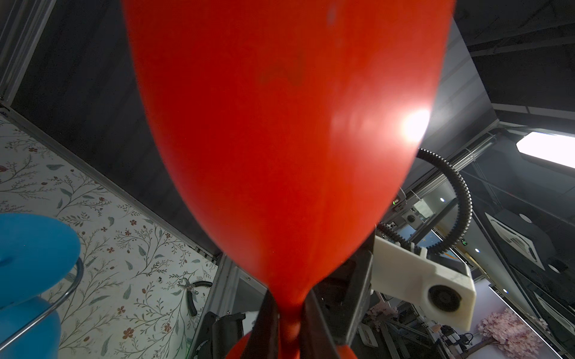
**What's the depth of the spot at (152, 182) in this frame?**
63.9 cm

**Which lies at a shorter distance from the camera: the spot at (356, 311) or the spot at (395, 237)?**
the spot at (356, 311)

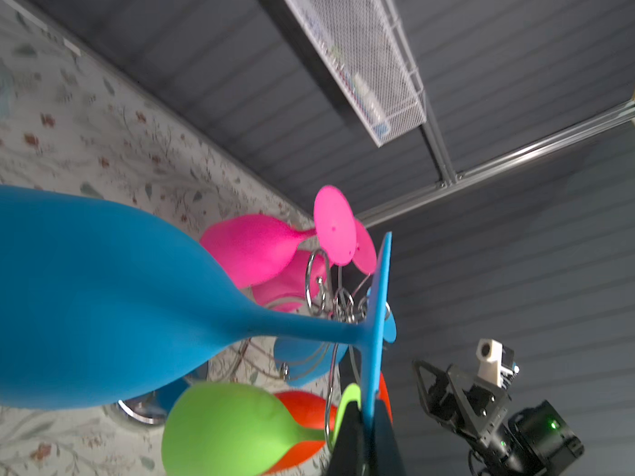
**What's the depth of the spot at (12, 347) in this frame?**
10.6 cm

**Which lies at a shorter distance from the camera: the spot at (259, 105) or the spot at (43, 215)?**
the spot at (43, 215)

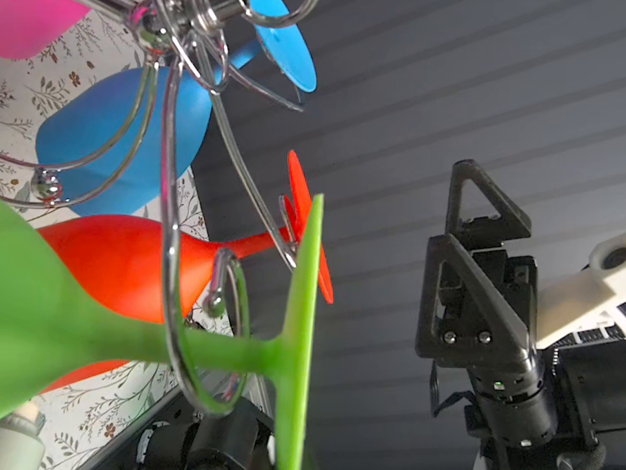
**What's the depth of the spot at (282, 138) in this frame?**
76.9 cm

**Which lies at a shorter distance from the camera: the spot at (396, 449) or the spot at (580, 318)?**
the spot at (580, 318)

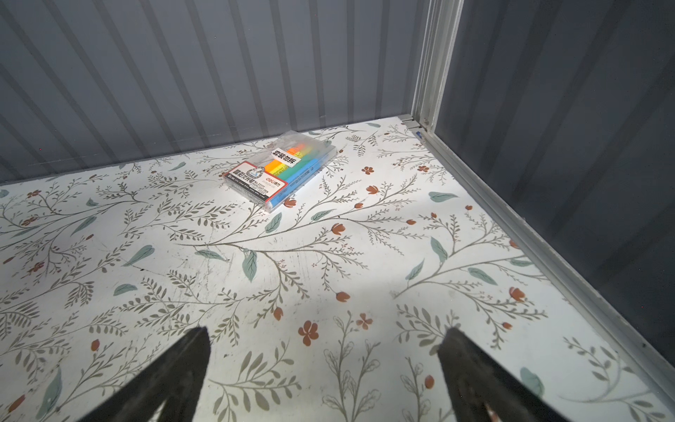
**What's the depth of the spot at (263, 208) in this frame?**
29.6 cm

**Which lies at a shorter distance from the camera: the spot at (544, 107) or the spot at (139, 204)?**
the spot at (544, 107)

